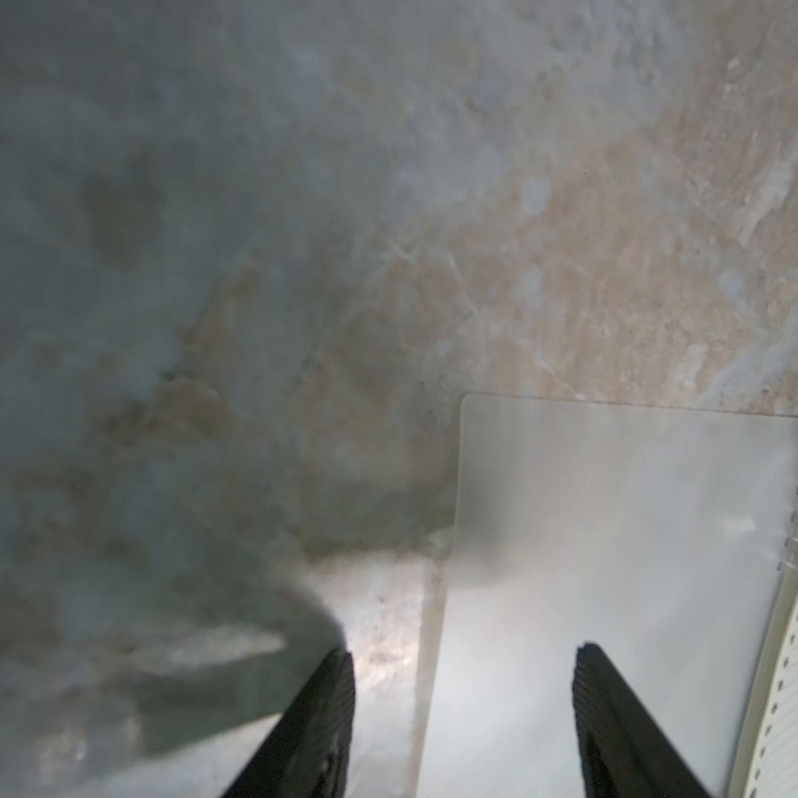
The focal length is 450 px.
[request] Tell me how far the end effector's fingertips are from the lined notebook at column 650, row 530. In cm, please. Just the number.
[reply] 7.2
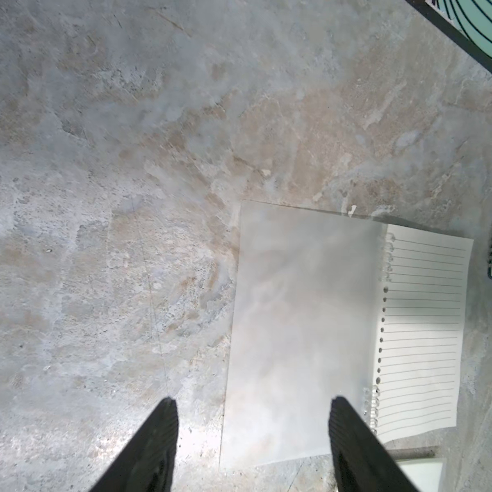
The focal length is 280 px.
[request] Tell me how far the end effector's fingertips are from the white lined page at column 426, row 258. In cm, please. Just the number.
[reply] 28.7
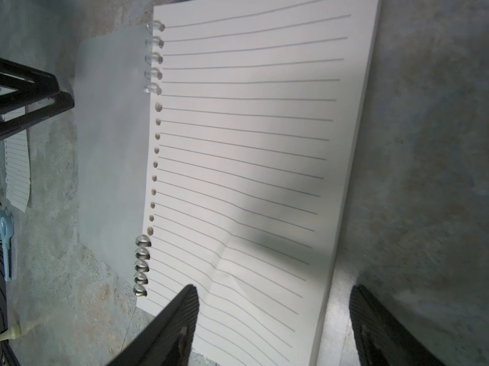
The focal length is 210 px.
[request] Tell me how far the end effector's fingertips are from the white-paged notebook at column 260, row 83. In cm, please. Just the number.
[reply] 10.5
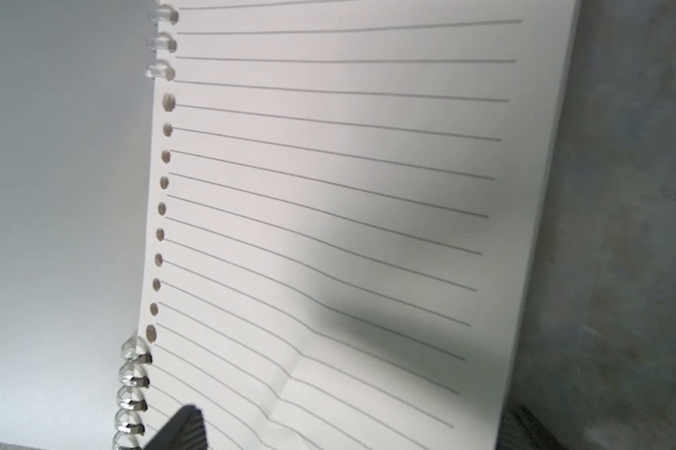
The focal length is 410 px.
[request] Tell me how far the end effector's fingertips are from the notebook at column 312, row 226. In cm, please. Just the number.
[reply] 5.5
